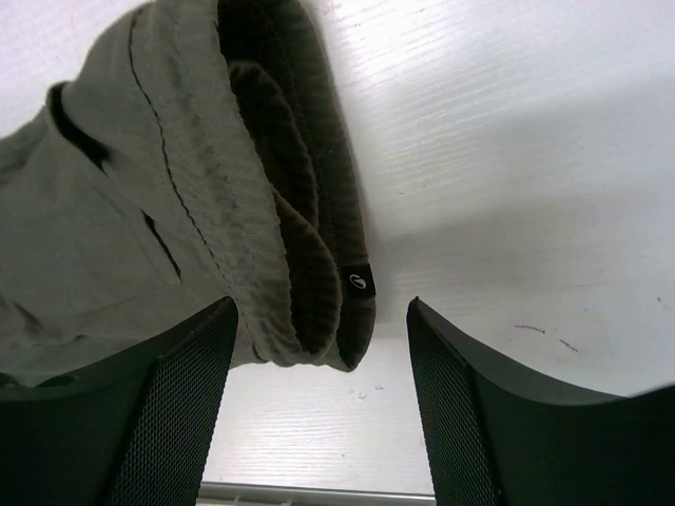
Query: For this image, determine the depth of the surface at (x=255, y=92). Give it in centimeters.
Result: 18.3 cm
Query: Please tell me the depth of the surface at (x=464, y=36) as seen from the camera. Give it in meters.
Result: 0.165 m
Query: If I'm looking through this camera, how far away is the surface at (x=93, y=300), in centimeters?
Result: 26.3 cm
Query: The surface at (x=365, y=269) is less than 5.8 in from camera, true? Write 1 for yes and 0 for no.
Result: 0
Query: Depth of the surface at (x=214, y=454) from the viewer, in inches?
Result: 14.2 in
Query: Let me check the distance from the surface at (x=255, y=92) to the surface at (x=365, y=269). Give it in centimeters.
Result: 9.7 cm
